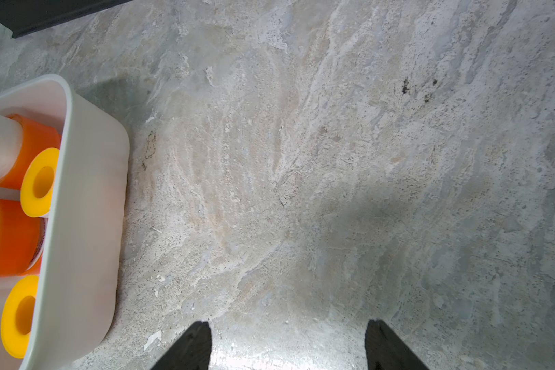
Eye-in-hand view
Need to align with the orange spool at pixel (40, 137): what's my horizontal and vertical correction? Measure in m. Answer in JSON. Positive means right and up. -> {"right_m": -0.235, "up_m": 0.041}
How far the fingers are from the blank-faced spool at pixel (11, 229)? Measure in m. Answer in JSON. -> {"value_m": 0.268}
In gripper-forward terms, how far away is the orange spool at pixel (40, 137) from the tips? Measure in m. Answer in JSON. -> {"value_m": 0.159}
